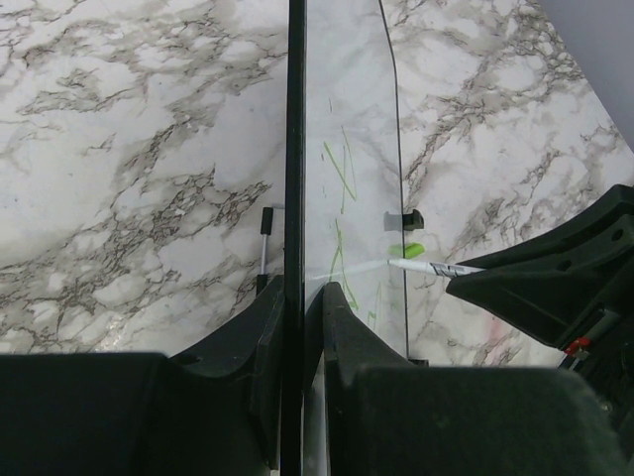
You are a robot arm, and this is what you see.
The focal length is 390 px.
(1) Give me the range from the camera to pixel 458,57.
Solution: 52.1 cm
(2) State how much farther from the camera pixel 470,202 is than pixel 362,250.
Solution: 26.2 cm
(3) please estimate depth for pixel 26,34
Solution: 33.7 cm
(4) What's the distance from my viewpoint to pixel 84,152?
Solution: 33.5 cm
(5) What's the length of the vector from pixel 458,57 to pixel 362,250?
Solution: 42.9 cm
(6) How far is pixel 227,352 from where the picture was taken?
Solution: 8.1 cm
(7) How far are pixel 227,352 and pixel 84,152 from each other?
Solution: 33.0 cm
